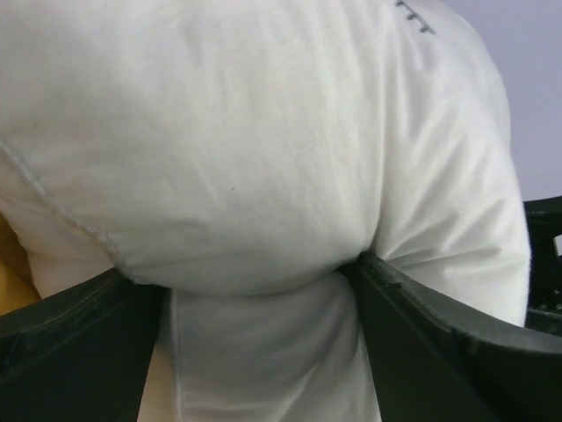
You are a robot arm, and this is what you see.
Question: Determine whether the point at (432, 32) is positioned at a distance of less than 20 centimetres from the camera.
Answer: yes

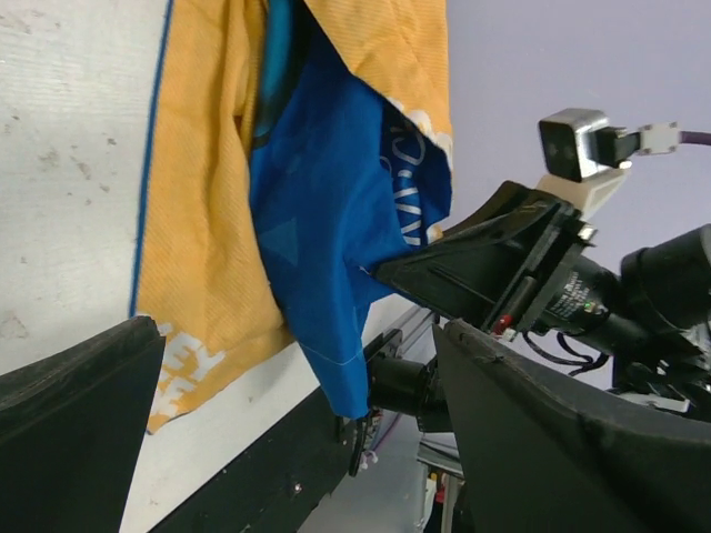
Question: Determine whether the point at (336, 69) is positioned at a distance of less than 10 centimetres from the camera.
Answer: no

